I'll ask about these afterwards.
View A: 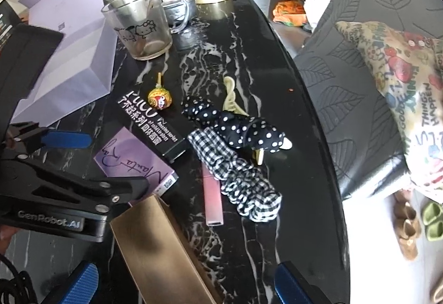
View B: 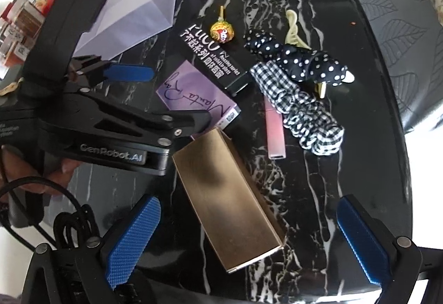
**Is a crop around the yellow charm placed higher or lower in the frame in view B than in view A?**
higher

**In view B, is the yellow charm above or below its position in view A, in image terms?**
above

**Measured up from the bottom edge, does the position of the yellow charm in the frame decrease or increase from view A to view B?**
increase

